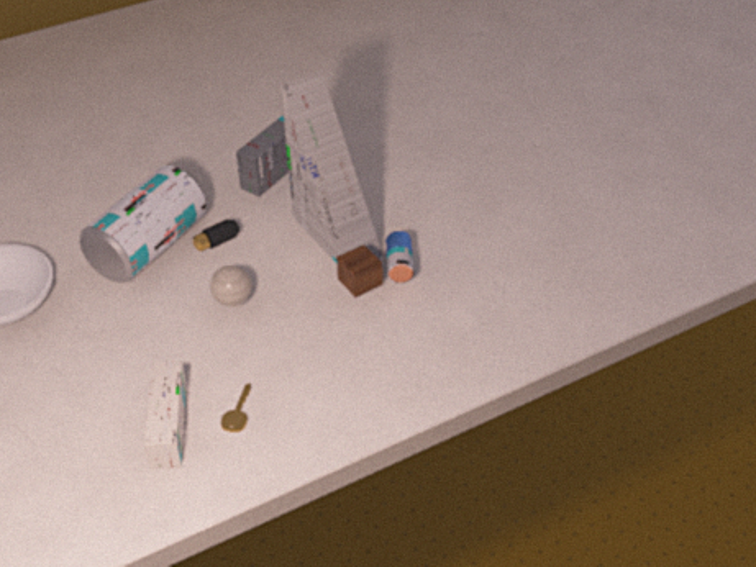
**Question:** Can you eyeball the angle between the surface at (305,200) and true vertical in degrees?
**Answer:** 0

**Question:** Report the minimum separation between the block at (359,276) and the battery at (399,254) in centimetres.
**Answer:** 0.6

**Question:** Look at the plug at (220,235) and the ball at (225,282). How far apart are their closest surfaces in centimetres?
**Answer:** 5.5

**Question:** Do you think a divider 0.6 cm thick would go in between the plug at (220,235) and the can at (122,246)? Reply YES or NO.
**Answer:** YES

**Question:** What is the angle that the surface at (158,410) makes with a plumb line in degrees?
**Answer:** 90

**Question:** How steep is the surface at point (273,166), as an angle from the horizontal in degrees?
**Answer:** 90

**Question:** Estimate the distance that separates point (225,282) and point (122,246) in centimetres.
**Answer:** 10.5

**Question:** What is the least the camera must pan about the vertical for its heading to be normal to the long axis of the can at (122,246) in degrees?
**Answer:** 57

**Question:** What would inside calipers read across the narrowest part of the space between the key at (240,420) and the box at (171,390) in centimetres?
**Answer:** 3.2

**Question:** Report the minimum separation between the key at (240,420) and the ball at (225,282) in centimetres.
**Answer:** 9.3

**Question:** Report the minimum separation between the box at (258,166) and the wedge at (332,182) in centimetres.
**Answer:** 4.9

